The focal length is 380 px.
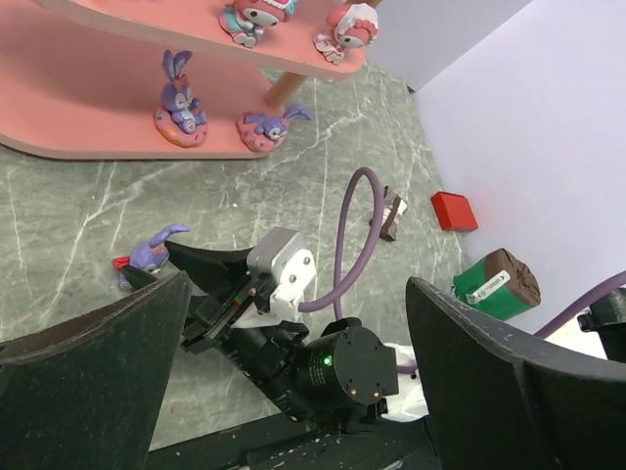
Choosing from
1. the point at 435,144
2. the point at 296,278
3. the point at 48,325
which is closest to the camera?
the point at 296,278

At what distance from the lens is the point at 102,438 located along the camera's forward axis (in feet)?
0.29

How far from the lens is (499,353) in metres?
0.08

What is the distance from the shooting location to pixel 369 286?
602 millimetres

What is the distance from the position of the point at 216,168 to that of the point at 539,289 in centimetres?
63.7

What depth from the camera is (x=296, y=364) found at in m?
0.31

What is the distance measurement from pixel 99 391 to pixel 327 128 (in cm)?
65.8

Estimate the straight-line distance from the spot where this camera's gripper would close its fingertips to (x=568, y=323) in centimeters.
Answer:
24.6

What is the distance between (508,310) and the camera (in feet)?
2.28

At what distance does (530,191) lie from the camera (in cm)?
81.9

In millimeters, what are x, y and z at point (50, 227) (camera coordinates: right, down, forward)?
(-241, -9, 350)

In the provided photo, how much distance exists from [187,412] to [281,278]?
0.662 ft

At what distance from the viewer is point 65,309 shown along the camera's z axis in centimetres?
33.2

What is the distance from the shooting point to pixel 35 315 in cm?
31.8

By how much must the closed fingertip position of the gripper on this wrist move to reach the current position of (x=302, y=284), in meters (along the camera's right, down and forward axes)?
(0.000, 0.016, 0.126)

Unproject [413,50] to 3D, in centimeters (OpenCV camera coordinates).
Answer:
(24.6, -45.3, 92.1)

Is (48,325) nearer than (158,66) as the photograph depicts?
Yes

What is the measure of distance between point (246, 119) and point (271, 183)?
9.7 centimetres

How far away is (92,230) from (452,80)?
3.021ft

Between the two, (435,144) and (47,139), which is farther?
(435,144)

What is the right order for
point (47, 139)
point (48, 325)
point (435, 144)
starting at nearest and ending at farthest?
point (48, 325) → point (47, 139) → point (435, 144)

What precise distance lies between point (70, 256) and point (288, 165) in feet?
1.08

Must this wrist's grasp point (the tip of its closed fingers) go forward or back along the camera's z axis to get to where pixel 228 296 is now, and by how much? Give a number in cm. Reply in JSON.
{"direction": "forward", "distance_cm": 15.7}

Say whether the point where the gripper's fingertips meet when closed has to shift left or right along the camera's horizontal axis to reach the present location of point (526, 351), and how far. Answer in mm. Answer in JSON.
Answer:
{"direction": "right", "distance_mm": 50}

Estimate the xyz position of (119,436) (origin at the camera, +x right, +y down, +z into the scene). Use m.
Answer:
(-0.049, 0.051, 0.097)

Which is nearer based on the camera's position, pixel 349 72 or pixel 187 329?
pixel 187 329

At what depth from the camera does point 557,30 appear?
0.80 metres
